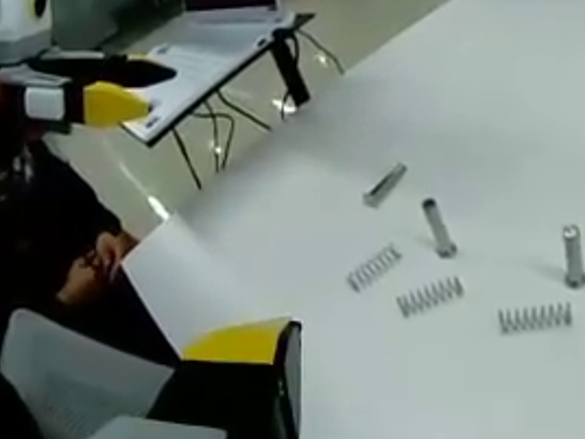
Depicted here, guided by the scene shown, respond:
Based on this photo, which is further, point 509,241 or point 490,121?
point 490,121

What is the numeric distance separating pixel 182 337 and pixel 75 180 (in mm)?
712

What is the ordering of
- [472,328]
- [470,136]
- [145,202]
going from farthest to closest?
[145,202] > [470,136] > [472,328]

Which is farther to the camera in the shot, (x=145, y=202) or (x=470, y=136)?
(x=145, y=202)

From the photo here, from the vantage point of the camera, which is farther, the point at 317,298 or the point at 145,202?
the point at 145,202

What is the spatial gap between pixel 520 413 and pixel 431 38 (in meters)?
0.649

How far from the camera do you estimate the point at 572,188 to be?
0.350 m

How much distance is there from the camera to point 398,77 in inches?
25.81

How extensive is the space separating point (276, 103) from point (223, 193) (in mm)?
2277

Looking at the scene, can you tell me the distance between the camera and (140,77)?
377 millimetres

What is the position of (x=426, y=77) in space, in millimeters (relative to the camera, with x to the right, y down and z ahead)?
(187, -202, 614)

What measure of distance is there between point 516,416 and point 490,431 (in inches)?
0.76

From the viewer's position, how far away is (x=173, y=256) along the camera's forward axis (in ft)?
1.850

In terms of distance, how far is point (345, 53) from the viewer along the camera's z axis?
9.709 feet

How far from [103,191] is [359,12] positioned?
250.7cm

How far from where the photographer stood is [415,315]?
0.346m

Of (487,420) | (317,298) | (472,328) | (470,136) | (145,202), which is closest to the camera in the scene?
(487,420)

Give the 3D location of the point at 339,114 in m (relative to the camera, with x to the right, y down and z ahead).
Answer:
(0.065, -0.148, 0.644)

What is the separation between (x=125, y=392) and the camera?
1.095 ft

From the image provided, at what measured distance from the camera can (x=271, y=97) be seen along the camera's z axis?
2895 mm

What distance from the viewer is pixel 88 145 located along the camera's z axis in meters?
4.133

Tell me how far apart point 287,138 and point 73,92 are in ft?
1.294

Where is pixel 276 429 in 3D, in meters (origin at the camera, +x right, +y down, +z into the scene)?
(-0.006, 0.039, 0.081)
